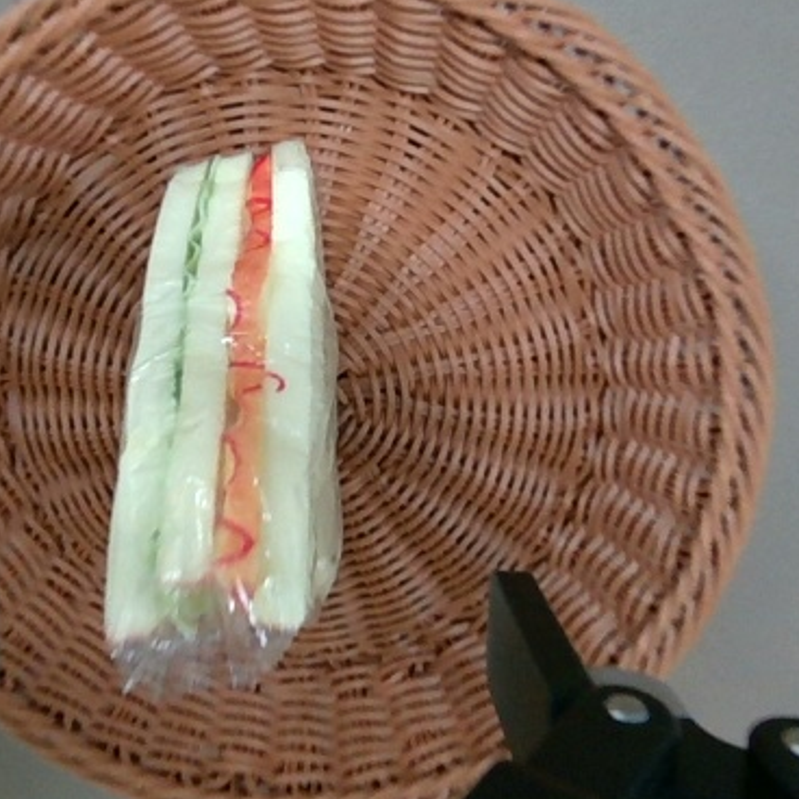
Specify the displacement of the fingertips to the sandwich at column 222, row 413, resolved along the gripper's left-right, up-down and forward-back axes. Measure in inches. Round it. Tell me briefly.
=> It's 0 inches left, 1 inch up and 2 inches forward.
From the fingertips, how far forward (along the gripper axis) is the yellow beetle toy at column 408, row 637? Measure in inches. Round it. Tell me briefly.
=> I can't see the yellow beetle toy here.
